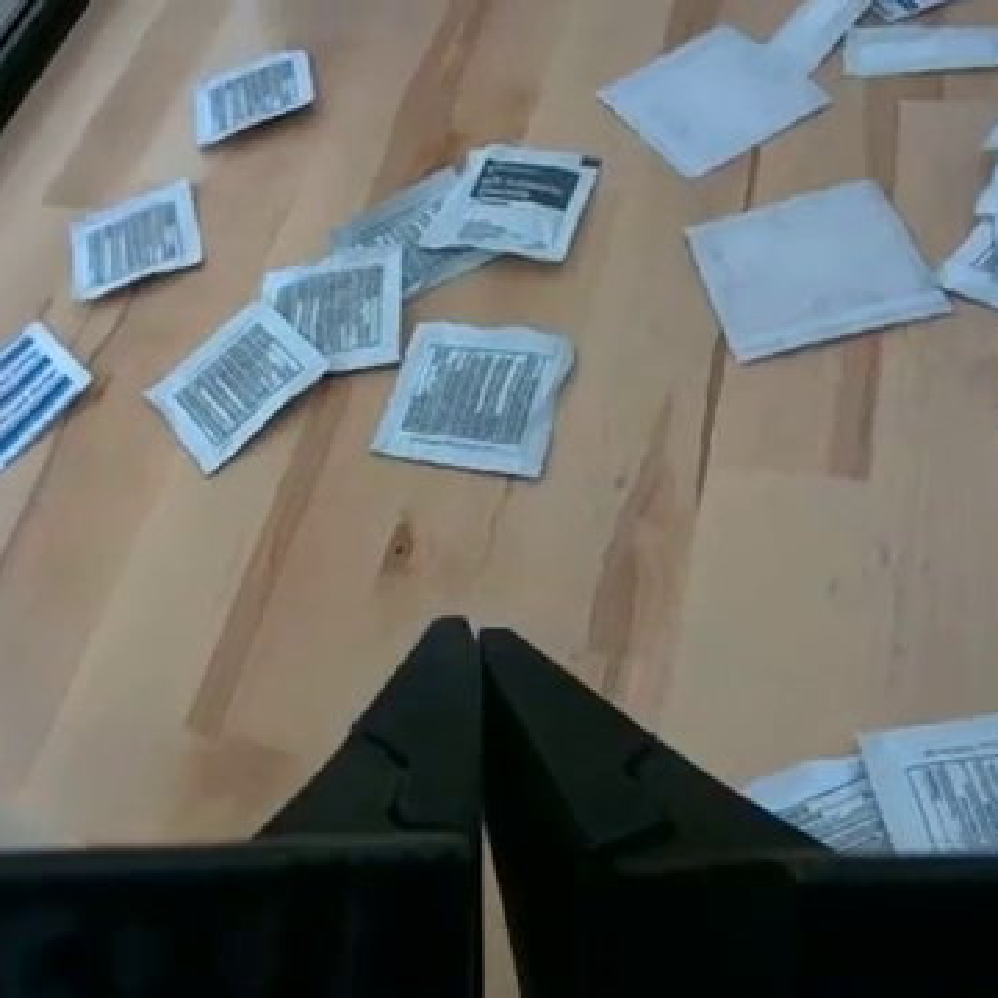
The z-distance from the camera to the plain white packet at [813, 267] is 0.28 metres.
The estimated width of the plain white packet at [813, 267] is 0.06 metres.
